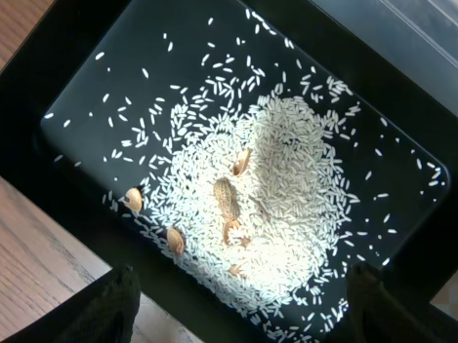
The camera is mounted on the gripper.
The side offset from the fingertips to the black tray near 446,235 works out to 127 millimetres to the right.
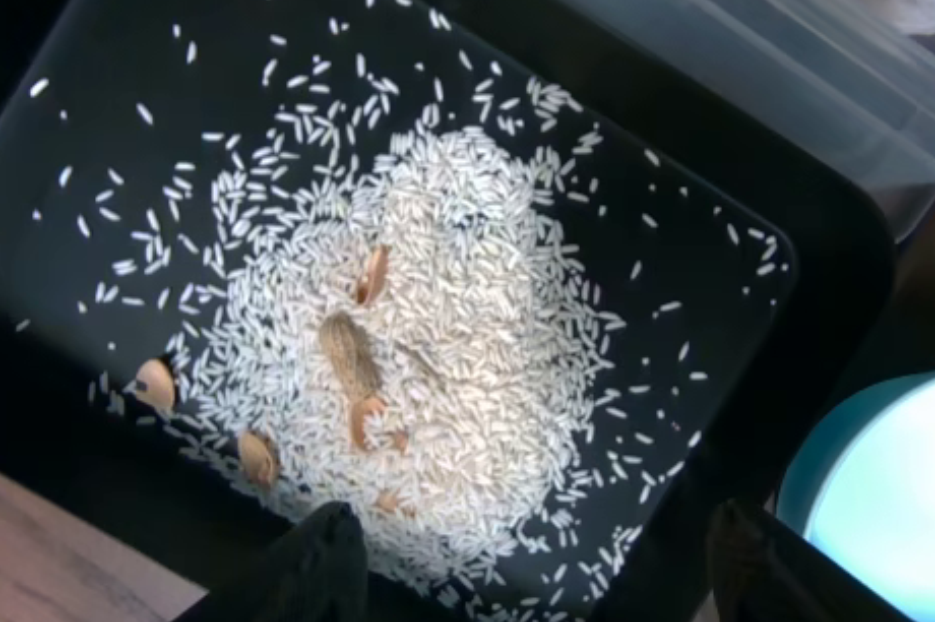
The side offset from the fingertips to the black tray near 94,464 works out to 128 millimetres to the left.
